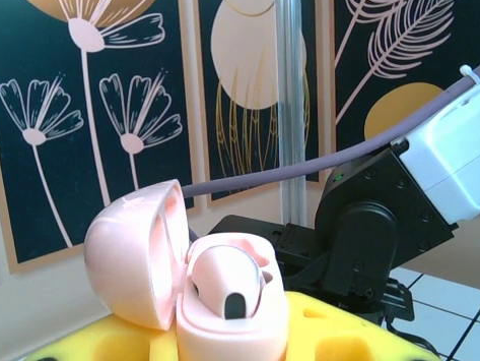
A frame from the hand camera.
> If someone blew on the pale pink charging case at (140, 257) from the side facing away from the middle of the photo, which way would it drift in the image, left or right?
Right.
> To get the pale pink charging case at (140, 257) more centred, should the arm rotate the camera a bit left?
Yes.
